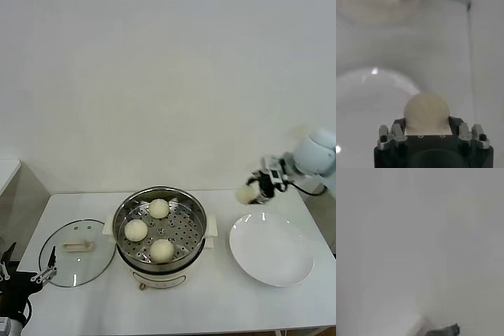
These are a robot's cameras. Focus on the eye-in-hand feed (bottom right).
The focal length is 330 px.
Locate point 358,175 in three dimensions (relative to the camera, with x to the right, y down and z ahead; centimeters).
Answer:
(-12.3, -16.2, 75.0)

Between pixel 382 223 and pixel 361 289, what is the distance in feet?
0.53

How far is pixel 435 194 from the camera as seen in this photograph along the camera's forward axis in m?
0.69

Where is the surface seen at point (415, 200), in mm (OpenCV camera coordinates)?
(-7, -108, 714)

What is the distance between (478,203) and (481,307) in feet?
0.74

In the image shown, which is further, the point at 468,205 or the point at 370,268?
the point at 370,268

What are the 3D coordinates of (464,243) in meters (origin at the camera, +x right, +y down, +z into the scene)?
(0.095, -0.019, 0.691)

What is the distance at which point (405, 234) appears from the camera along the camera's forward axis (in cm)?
73.6

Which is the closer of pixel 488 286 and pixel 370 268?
pixel 488 286

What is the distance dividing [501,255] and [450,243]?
111 mm

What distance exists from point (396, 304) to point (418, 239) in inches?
6.30

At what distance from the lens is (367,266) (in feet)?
2.57

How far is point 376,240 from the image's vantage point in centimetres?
76.4

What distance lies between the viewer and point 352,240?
2.575 ft

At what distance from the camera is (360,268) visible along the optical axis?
0.79 m

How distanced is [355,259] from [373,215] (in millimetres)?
111

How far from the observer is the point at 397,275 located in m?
0.76

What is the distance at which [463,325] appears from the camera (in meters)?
0.72

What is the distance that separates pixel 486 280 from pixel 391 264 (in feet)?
0.70

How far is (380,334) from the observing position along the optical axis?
29.50 inches
